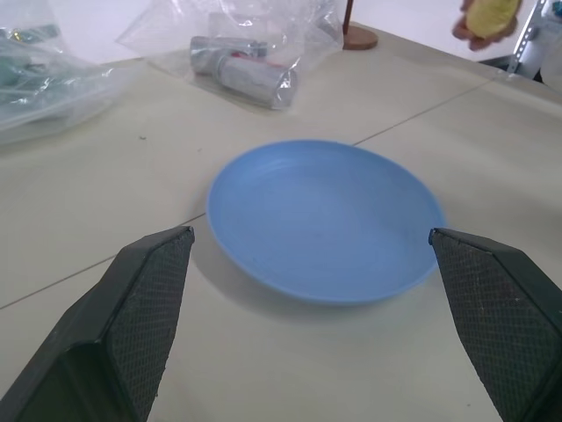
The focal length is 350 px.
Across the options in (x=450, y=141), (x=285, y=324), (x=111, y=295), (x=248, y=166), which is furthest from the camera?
(x=450, y=141)

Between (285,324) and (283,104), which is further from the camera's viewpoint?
(283,104)

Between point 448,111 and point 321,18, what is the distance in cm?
24.1

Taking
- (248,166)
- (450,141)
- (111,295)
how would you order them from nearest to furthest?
1. (111,295)
2. (248,166)
3. (450,141)

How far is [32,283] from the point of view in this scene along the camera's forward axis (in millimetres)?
239

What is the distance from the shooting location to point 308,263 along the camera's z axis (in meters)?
0.257

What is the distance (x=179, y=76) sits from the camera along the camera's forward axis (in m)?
0.529

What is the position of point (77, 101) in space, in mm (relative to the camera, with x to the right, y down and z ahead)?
(-228, -124, 384)

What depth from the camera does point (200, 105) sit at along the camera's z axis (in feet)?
1.534

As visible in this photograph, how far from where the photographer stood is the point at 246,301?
0.765 ft

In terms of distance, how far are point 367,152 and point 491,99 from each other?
348 mm

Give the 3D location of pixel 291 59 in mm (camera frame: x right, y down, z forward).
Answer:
(16, -232, 526)

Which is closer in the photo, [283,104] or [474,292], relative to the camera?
[474,292]

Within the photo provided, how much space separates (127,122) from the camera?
420 millimetres

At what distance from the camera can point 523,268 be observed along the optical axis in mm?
71

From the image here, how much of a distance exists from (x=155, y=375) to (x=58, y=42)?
58.5cm

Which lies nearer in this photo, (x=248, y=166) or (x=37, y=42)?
(x=248, y=166)

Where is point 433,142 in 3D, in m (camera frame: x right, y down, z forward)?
(0.188, -0.086, 0.429)

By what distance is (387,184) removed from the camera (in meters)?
0.332

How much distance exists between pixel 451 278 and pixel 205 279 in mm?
184

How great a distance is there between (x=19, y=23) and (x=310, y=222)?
49.6cm

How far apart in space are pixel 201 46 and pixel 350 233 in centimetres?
38.8

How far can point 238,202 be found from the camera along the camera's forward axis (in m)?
0.300
